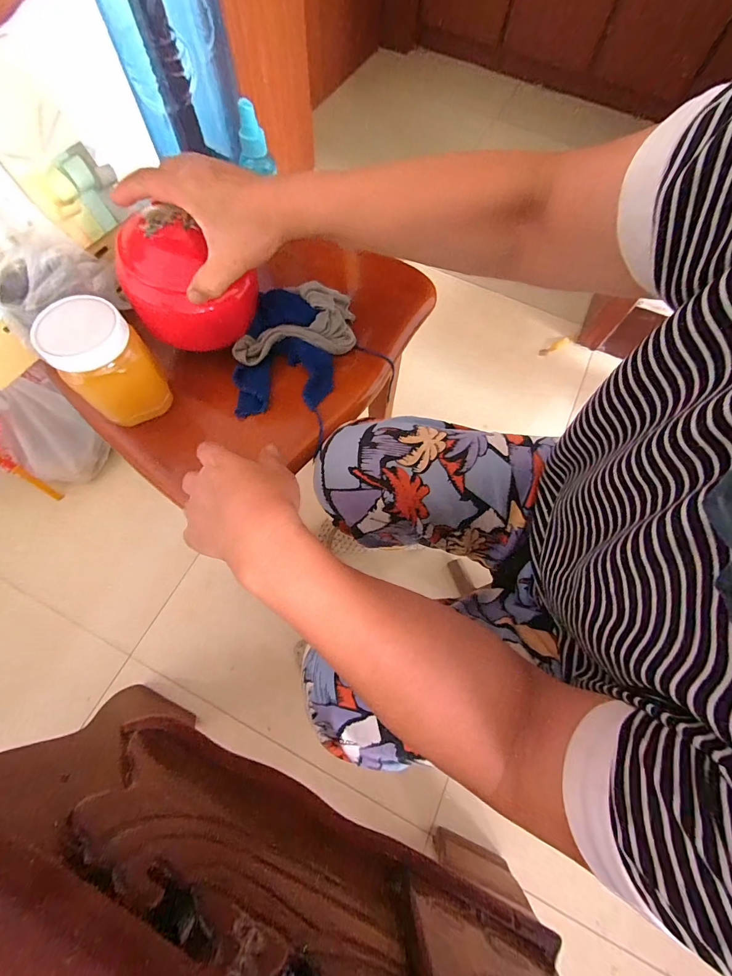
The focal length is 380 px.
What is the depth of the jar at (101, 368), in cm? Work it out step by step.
Endpoints: (51, 304), (160, 416)
Physical span ≈ 15.0 cm
Span in the image = sqrt((160 - 51)^2 + (416 - 304)^2) = 156 px
Distance from the camera = focal length * physical span / span in the image = 380 * 15.0 / 156 = 36.5 cm
